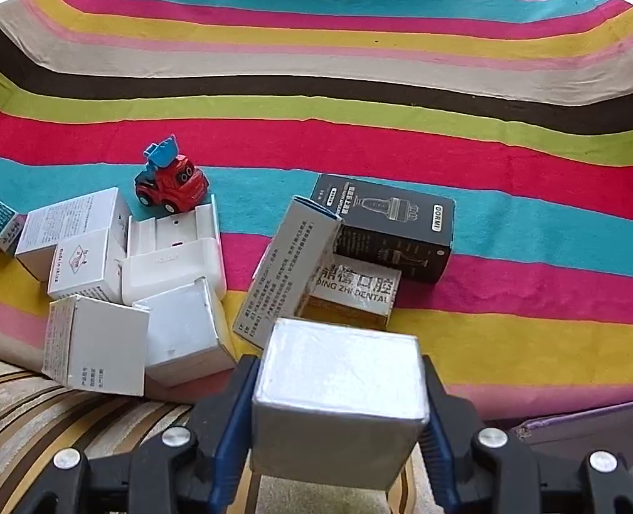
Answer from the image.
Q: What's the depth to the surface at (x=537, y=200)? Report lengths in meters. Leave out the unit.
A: 0.271
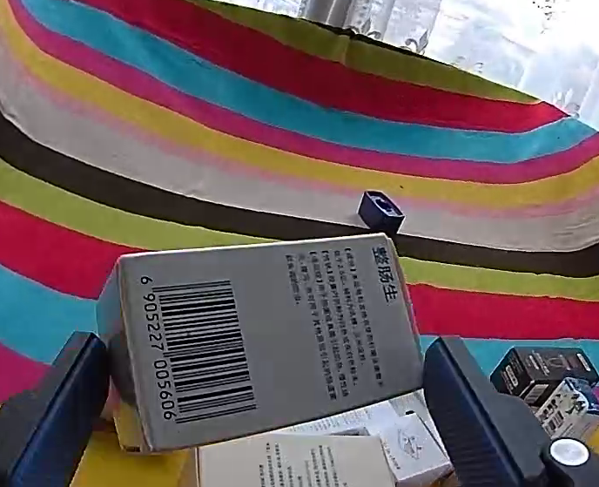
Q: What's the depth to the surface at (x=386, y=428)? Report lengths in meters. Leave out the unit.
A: 0.284
